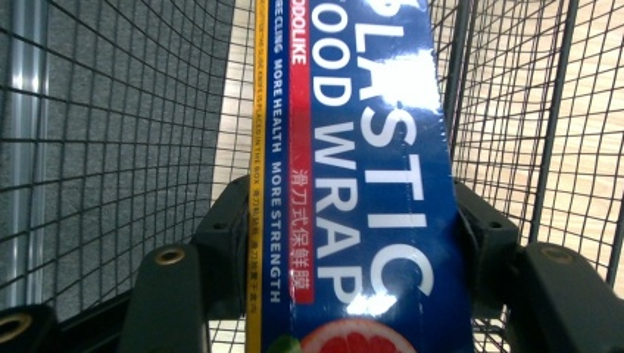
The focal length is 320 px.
Which has the larger depth value, the spot at (x=562, y=55) or the spot at (x=599, y=200)? -> The spot at (x=599, y=200)
camera to the spot at (x=548, y=208) distance pls -> 0.294 metres
Looking at this photo, what's the depth of the spot at (x=246, y=138)? -> 0.276 metres
